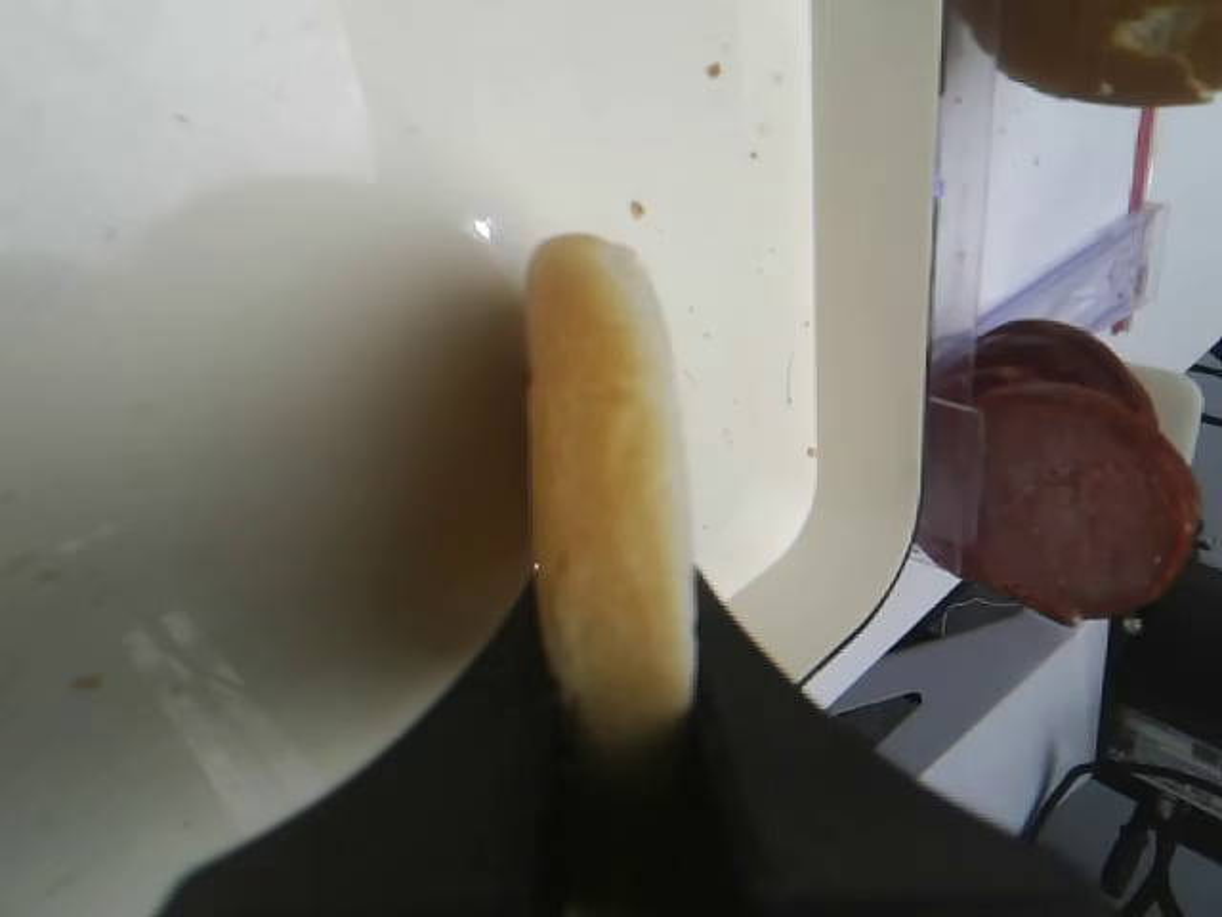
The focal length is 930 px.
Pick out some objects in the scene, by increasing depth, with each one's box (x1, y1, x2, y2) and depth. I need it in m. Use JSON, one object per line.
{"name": "brown bread roll", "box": [527, 235, 695, 758], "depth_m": 0.082}
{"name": "white tray", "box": [0, 0, 939, 917], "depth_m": 0.133}
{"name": "brown bread roll", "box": [957, 0, 1222, 107], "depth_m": 0.180}
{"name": "red salami slice", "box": [964, 382, 1199, 621], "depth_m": 0.217}
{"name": "red salami slice", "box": [974, 319, 1157, 424], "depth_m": 0.238}
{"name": "clear plastic container", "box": [916, 4, 1165, 573], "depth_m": 0.326}
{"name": "black cable", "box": [1100, 795, 1163, 898], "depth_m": 0.427}
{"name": "black cable", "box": [1022, 762, 1222, 842], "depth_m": 0.436}

